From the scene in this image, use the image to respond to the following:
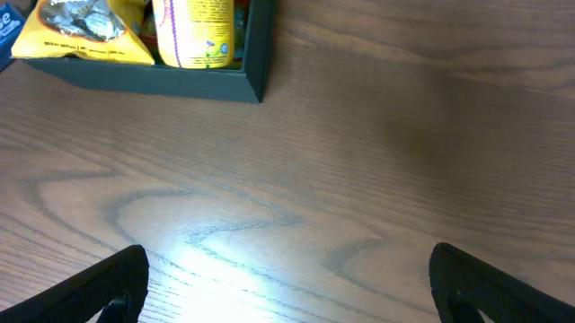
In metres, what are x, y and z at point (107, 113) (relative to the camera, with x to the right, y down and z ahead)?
(-0.192, -0.051, 0.313)

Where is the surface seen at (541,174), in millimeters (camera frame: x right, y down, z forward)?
(246, 14, 277)

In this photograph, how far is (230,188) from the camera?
295 millimetres

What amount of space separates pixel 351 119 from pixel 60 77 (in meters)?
0.289

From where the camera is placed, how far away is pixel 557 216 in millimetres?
272

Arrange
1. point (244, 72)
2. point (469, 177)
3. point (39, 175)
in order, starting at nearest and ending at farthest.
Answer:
point (244, 72)
point (469, 177)
point (39, 175)

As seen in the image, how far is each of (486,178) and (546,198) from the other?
57 millimetres

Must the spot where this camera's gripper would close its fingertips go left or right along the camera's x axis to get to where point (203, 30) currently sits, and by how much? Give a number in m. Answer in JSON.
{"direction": "left", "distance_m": 0.059}

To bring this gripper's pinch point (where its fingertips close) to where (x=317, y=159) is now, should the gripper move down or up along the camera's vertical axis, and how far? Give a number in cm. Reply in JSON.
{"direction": "up", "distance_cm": 3.6}

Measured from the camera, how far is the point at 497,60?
29.3 cm

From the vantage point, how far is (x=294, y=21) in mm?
312

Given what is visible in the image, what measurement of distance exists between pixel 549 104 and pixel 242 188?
0.315 meters

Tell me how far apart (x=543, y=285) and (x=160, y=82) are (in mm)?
397

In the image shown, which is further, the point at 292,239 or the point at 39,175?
the point at 39,175

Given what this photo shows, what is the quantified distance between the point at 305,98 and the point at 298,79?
22mm

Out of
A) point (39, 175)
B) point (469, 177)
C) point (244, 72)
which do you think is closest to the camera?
point (244, 72)

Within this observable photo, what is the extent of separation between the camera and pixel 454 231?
0.276 meters

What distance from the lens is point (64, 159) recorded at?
1.018ft

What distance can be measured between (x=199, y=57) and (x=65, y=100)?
203 millimetres

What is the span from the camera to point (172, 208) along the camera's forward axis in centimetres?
29.6

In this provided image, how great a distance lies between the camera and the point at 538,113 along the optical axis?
284mm

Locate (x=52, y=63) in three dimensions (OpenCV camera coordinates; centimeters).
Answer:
(-19.5, -8.2, 24.3)

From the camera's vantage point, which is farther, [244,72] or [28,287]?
[28,287]

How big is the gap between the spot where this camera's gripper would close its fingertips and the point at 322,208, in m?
0.196

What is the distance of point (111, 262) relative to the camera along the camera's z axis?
0.262 feet

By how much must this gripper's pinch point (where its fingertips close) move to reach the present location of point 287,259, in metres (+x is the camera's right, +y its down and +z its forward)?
(0.003, 0.062, 0.188)

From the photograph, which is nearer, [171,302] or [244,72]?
[244,72]
